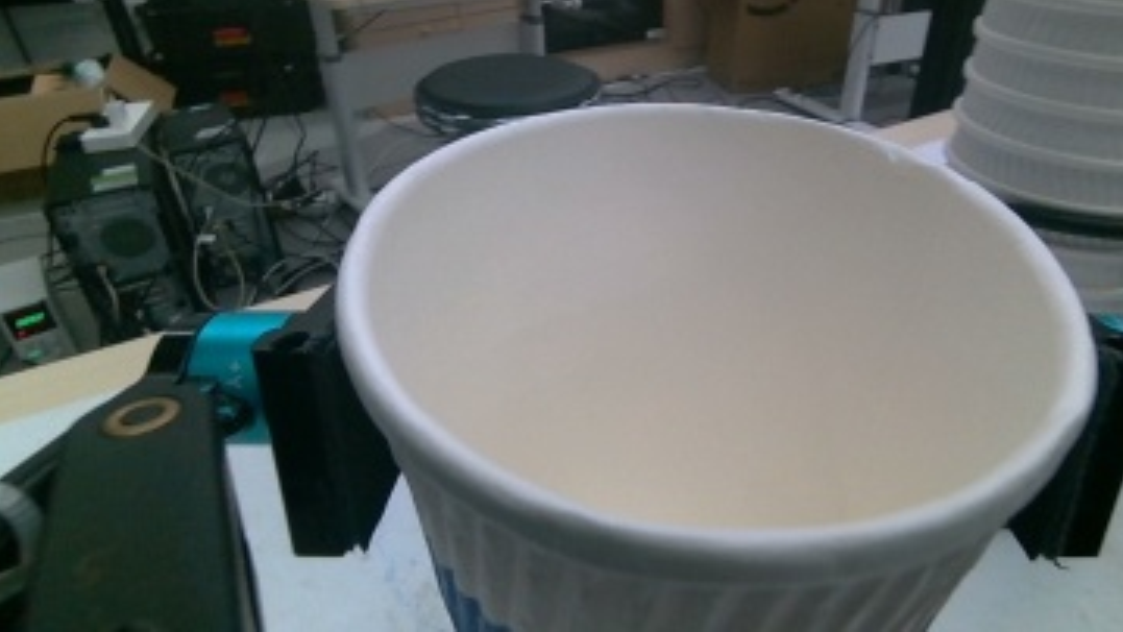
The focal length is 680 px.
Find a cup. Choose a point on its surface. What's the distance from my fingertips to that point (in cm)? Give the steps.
Where the fingertips would meet: at (668, 301), depth ≈ 11.4 cm
Cup: at (714, 398), depth ≈ 10.7 cm
Ahead = object depth - fingertip depth = 10.7 - 11.4 = -0.7 cm
Right of the fingertips ≈ 0.7 cm
Down from the fingertips ≈ 1.5 cm
Distance = √(ahead² + right² + down²) = √((-0.7)² + 0.7² + 1.5²) = 1.8 cm
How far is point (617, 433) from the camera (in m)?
0.109
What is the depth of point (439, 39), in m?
1.834
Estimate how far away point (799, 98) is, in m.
2.597
